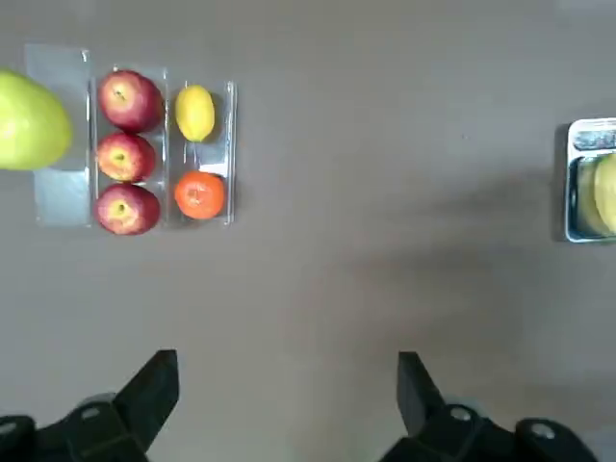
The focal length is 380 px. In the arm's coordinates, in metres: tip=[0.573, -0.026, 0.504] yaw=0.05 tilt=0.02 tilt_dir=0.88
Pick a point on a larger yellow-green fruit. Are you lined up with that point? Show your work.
Larger yellow-green fruit: pixel (35, 122)
Spot straight below the gripper: (306, 232)
Error right in the image ≈ -0.306 m
Error up in the image ≈ 0.150 m
Image right, in the arm's axes = (cos(yaw), sin(yaw)) = (cos(0.05), sin(0.05)) = (0.999, 0.050)
Image up, in the arm's axes = (-sin(yaw), cos(yaw)) = (-0.050, 0.999)
Move = error right * image right + error up * image up = -0.306 * (0.999, 0.050) + 0.150 * (-0.050, 0.999) = (-0.313, 0.135) m
New position = tip + move = (0.573, -0.026) + (-0.313, 0.135) = (0.260, 0.109) m
Distance to move = sqrt((-0.313)^2 + 0.135^2) = 0.341 m
Lined up (within 0.02 m)? 0.341 >= 0.02, so no
